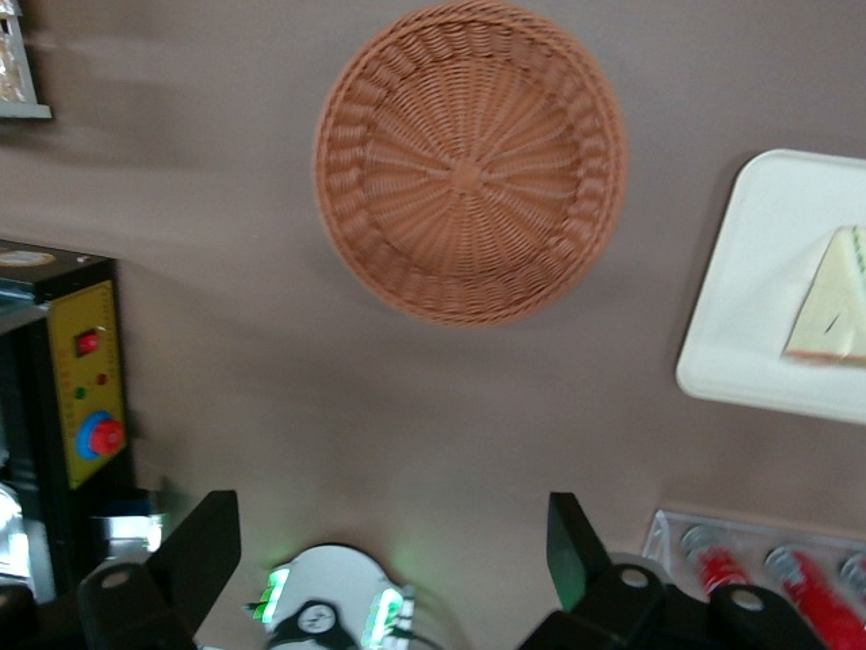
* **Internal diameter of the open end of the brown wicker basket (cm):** 27.4
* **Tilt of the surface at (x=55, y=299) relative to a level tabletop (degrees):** 87
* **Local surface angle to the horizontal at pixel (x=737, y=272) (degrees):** 0
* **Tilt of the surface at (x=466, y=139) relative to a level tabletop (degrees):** 2
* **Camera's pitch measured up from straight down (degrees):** 21
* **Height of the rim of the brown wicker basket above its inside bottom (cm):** 4.6
